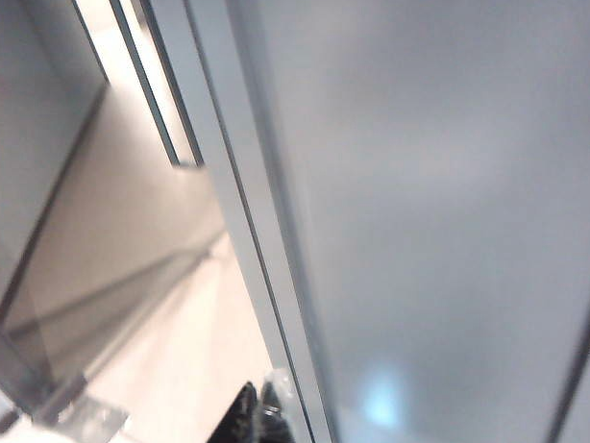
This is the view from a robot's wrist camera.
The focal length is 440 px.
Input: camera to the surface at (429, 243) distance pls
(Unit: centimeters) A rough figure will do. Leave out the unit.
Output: 28
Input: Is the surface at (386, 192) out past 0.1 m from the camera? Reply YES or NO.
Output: YES
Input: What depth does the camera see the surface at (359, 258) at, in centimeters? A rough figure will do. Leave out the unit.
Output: 32
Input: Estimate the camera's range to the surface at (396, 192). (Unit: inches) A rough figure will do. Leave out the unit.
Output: 11
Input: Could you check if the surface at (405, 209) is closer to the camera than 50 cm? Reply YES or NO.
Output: YES
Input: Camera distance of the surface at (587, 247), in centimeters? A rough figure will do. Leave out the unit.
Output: 24
